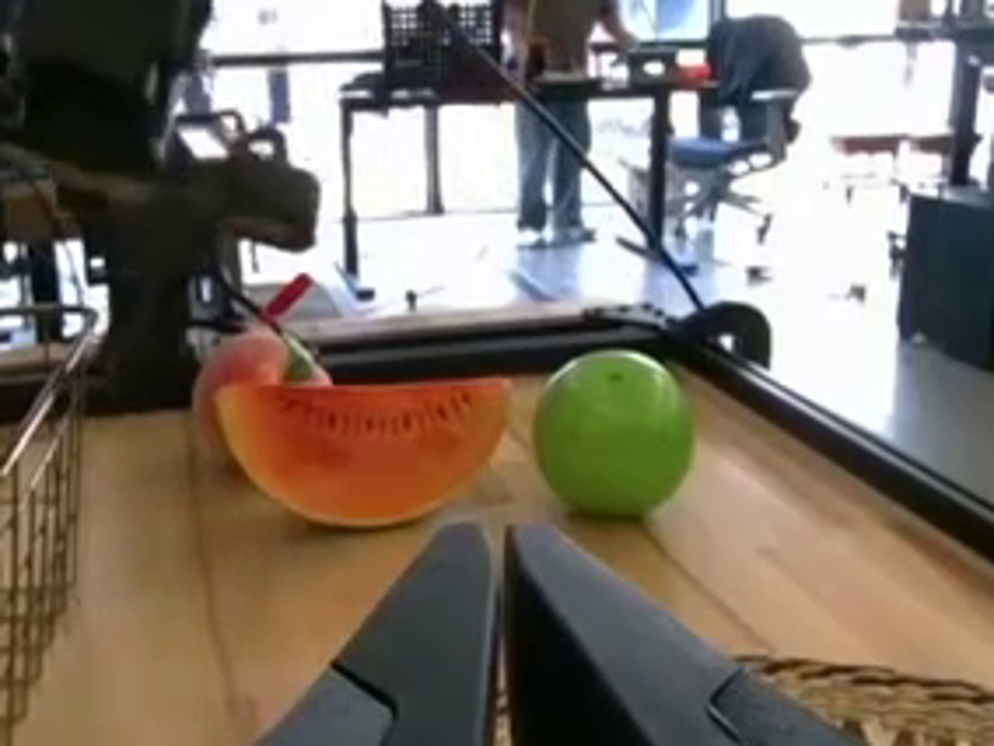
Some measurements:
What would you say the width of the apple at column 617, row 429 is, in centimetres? Approximately 7.7 centimetres.
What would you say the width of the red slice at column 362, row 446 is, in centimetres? Approximately 6.8 centimetres.
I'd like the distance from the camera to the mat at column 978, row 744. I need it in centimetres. Approximately 37.9 centimetres.
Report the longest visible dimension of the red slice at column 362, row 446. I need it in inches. Approximately 5.1 inches.
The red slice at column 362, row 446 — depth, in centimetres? Approximately 55.3 centimetres.
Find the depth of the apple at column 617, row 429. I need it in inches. Approximately 21.6 inches.
